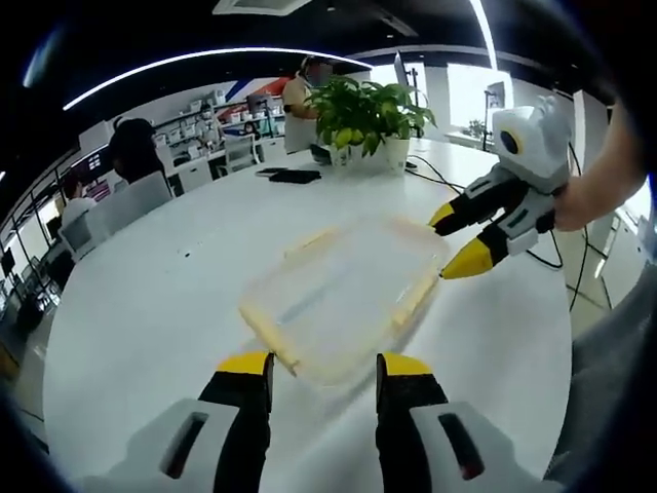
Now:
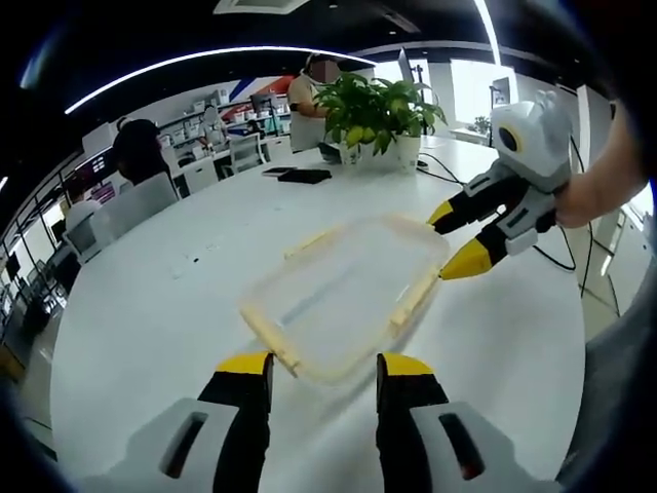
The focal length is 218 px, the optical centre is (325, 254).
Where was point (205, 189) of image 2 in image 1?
[199, 188]
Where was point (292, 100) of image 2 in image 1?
[286, 101]
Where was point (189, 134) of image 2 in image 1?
[185, 133]
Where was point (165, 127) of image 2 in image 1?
[161, 126]
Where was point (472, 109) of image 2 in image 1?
[466, 113]
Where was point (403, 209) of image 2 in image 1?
[389, 208]
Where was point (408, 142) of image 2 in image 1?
[396, 144]
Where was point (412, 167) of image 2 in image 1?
[400, 169]
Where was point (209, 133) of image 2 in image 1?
[206, 132]
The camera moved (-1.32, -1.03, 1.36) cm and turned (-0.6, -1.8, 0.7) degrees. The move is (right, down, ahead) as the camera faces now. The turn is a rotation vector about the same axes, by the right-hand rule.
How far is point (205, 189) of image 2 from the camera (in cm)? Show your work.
Match in image 1: (199, 188)
Lens distortion: too large to triangulate
Depth by eye: about 77.6 cm
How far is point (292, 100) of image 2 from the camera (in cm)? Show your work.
Match in image 1: (286, 101)
Lens distortion: too large to triangulate
Depth by eye: about 112.9 cm
